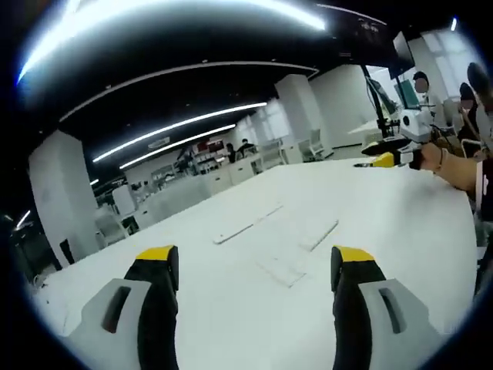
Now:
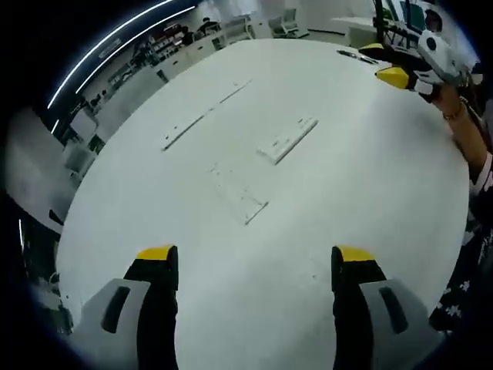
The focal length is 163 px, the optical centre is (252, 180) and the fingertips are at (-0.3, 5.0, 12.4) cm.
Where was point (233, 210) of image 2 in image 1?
[277, 280]
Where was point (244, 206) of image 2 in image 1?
[287, 276]
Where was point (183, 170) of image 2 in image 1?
[237, 258]
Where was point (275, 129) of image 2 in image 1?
[309, 228]
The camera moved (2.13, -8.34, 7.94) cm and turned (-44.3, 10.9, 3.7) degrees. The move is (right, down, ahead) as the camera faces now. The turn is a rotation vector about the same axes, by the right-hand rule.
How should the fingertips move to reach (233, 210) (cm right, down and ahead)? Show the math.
Match in image 1: (277, 280)
Lens distortion: too large to triangulate
Depth ≈ 20.3 cm
Right of the camera = (x − centre x) × depth ÷ focal length = (233 − 252) × 20.3 ÷ 163 = -2.4 cm
Down from the camera = (y − centre y) × depth ÷ focal length = (210 − 180) × 20.3 ÷ 163 = 3.7 cm
Offset = (right, down, depth) − fingertips = (-2.4, 3.7, 20.3) − (-0.3, 5.0, 12.4) = (-2.1, -1.3, 7.9) cm
Would closing now pinch that exact spot? no
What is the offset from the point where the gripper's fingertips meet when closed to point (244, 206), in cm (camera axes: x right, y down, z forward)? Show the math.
Match in image 1: (287, 276)
Lens distortion: too large to triangulate
Depth ≈ 20.1 cm
Right of the camera = (x − centre x) × depth ÷ focal length = (244 − 252) × 20.1 ÷ 163 = -1.0 cm
Down from the camera = (y − centre y) × depth ÷ focal length = (206 − 180) × 20.1 ÷ 163 = 3.2 cm
Offset = (right, down, depth) − fingertips = (-1.0, 3.2, 20.1) − (-0.3, 5.0, 12.4) = (-0.7, -1.8, 7.7) cm
Would closing now pinch that exact spot? no
